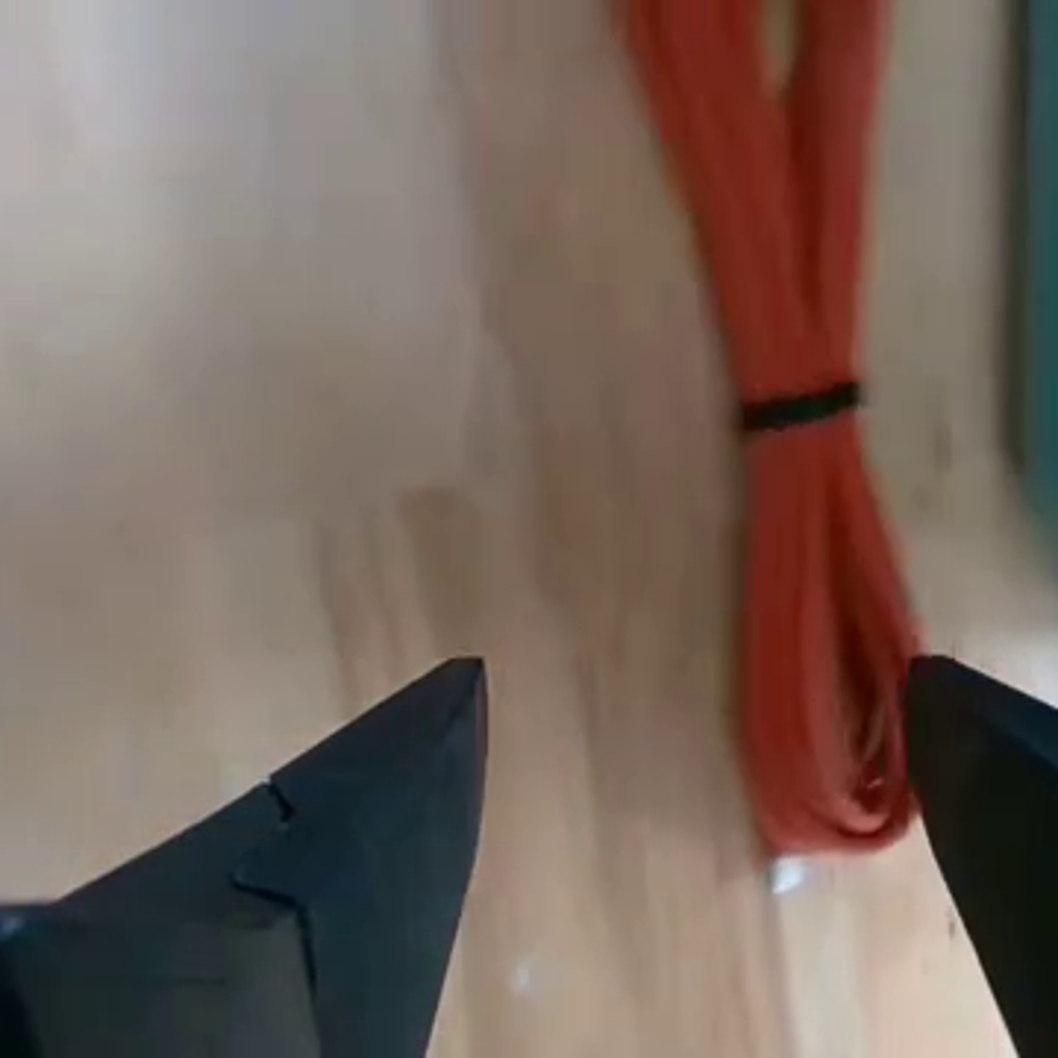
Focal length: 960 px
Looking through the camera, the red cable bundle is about 0.133 m away.
